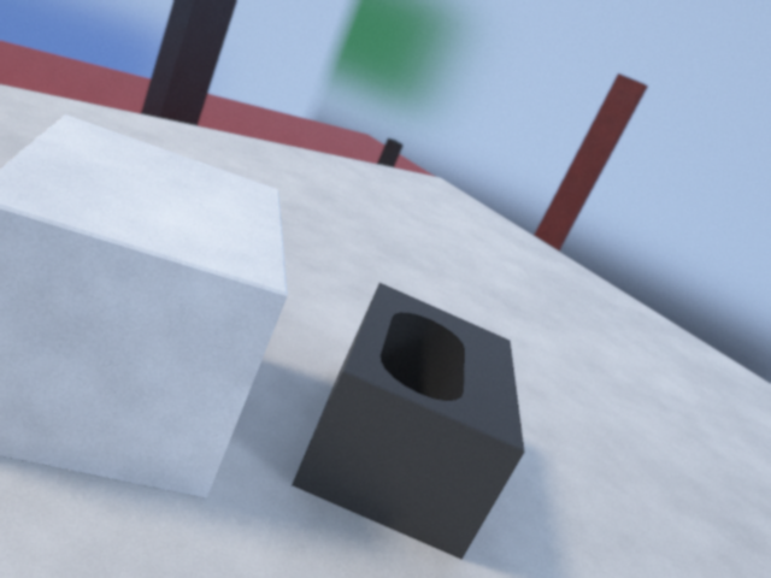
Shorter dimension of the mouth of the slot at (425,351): 3 centimeters
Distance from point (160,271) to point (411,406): 9 centimeters
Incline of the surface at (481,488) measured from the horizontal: 90 degrees
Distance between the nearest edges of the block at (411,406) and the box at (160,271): 3 centimeters
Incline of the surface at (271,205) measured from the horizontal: 1 degree
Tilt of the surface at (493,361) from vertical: 90 degrees
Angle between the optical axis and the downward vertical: 70 degrees
